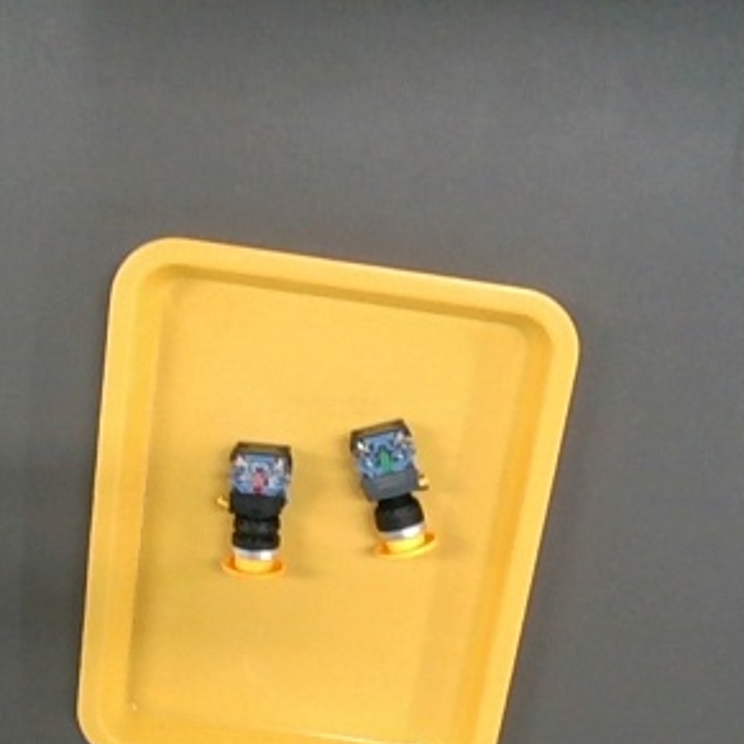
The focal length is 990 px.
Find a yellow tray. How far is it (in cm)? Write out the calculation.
Position in the image: (348, 673)
Edge pixels: (95, 493), (536, 557)
Apparent span = √((536 − 95)² + (557 − 493)²) = 446 px
Real span ≈ 26.5 cm
Distance from the camera = focal length × real span / apparent span = 990 × 26.5 / 446 = 58.8 cm
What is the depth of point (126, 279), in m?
0.551
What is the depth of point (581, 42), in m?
0.540
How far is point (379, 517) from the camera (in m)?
0.584
